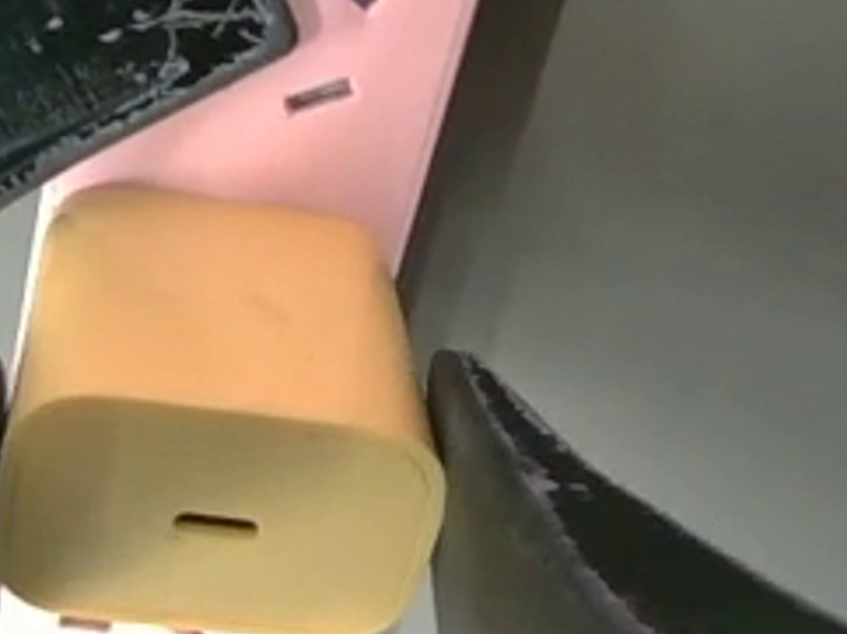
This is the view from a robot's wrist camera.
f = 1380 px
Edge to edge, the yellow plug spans 3.9cm.
